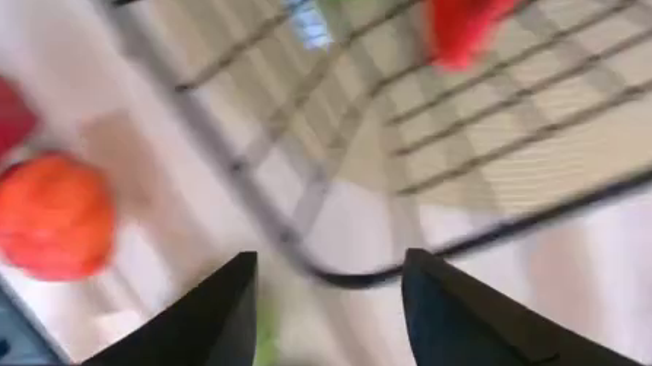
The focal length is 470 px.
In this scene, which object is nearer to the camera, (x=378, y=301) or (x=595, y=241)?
(x=595, y=241)

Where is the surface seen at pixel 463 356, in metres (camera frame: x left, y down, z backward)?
(-0.022, 0.028, -0.077)

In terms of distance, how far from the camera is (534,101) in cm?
24.6

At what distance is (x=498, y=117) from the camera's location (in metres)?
0.252

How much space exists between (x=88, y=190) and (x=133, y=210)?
1.58 inches

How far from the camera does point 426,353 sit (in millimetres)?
91

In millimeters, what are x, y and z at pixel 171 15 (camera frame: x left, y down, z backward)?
(81, -87, -239)

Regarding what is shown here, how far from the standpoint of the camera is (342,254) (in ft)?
0.996

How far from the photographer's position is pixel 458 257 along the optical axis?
29.7 centimetres

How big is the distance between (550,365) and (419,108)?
0.203 meters

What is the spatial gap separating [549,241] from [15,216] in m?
0.302

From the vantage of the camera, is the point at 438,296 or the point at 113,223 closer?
the point at 438,296

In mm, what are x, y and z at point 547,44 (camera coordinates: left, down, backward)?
(-105, -66, -233)

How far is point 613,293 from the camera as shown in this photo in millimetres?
300

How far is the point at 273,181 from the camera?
0.281 meters

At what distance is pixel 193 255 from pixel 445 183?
0.561ft

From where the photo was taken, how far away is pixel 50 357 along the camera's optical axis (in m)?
0.387

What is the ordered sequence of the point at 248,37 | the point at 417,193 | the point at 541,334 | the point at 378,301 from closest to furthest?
1. the point at 541,334
2. the point at 248,37
3. the point at 417,193
4. the point at 378,301

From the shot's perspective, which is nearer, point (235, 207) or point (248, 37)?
point (248, 37)

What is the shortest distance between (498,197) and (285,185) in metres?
0.122

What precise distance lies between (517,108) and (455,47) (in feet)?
0.309

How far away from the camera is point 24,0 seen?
240 mm

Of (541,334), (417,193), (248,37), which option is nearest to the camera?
(541,334)
